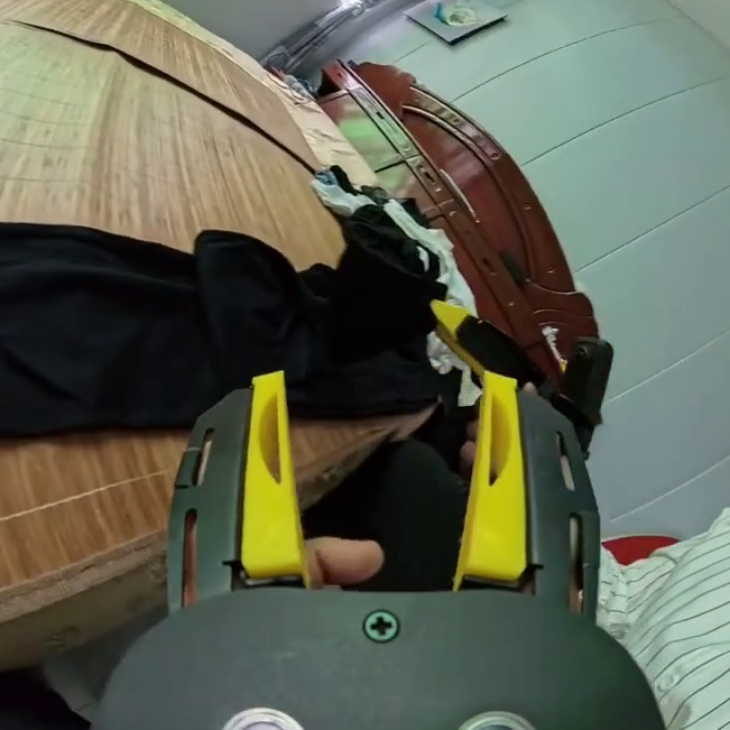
**Tell me the distance from the viewpoint to the spot at (431, 135).**
That's 163 cm.

**Report the depth value at the spot at (182, 184).**
Somewhere near 41 cm.

**Which one is closer up, the spot at (567, 312) or the spot at (380, 362)?**
the spot at (380, 362)

**Distance between the spot at (183, 441) and the spot at (431, 135) please**
roughly 210 cm

**In the actual world, the spot at (380, 362) is how far from the spot at (182, 184)?**
47 cm

**Depth-wise, which is further back, the spot at (555, 295) or the spot at (183, 441)?**
The spot at (555, 295) is the farther one.

